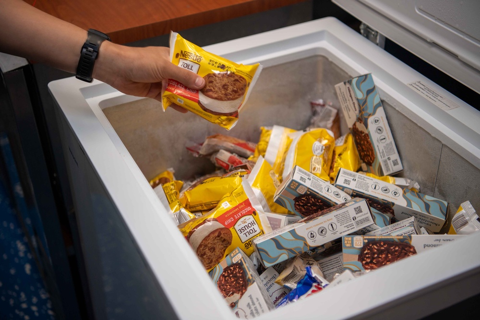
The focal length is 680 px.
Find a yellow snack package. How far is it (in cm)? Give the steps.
Location: (216, 87)
Edges: (170, 57), (243, 105)
Apparent size = √((243 - 170)² + (105 - 57)²) = 87 px
True size ≈ 12.7 cm
Distance from the camera = focal length · true size / apparent size = 680 · 12.7 / 87 = 99.3 cm
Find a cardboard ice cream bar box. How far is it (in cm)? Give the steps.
Location: (313, 231)
Edges: (258, 254), (369, 208)
Apparent size = √((369 - 258)² + (254 - 208)²) = 120 px
True size ≈ 15.9 cm
Distance from the camera = focal length · true size / apparent size = 680 · 15.9 / 120 = 90.1 cm
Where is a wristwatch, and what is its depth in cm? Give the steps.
Location: (90, 54)
Edges: (81, 79), (98, 30)
Apparent size = √((98 - 81)² + (79 - 30)²) = 52 px
True size ≈ 7.5 cm
Distance from the camera = focal length · true size / apparent size = 680 · 7.5 / 52 = 98.1 cm
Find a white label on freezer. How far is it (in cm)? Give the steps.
Location: (433, 96)
Edges: (410, 82), (454, 108)
Apparent size = √((454 - 410)² + (108 - 82)²) = 51 px
True size ≈ 7.4 cm
Distance from the camera = focal length · true size / apparent size = 680 · 7.4 / 51 = 98.7 cm
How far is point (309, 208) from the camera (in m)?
0.966
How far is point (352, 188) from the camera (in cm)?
96.9
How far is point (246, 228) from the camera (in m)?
0.952
